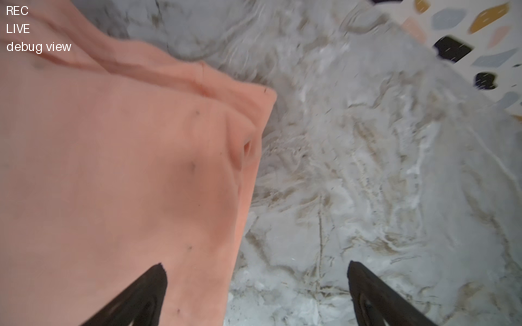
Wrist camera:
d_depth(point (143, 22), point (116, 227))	7.5 cm
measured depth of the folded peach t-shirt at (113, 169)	11.7 cm
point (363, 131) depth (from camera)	25.1 cm
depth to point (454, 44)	30.7 cm
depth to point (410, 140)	27.2 cm
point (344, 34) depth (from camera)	25.8 cm
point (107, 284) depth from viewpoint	11.4 cm
